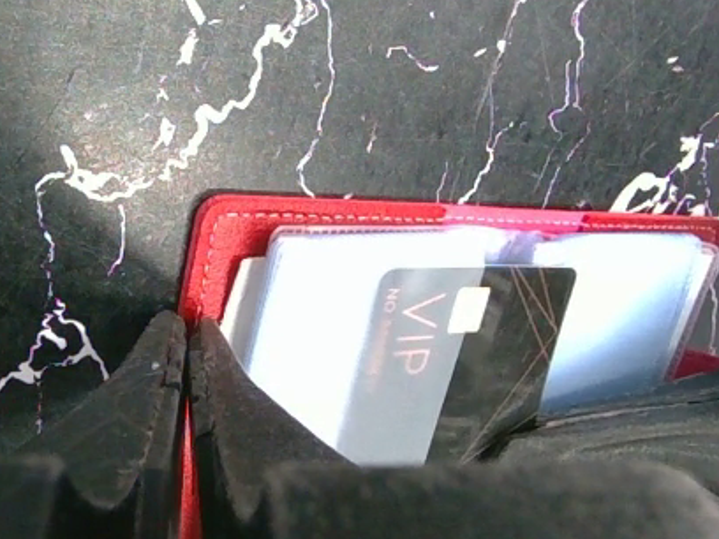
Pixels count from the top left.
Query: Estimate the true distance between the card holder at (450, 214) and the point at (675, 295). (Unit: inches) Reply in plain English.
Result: That's roughly 3.1 inches.
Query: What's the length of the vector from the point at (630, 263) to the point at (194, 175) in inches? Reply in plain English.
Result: ~4.7 inches
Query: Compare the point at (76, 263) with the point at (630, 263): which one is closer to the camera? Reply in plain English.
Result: The point at (76, 263) is in front.
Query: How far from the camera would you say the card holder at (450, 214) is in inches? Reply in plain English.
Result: Depth: 6.8 inches.
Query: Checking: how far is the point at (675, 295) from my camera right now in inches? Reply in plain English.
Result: Looks like 8.6 inches.
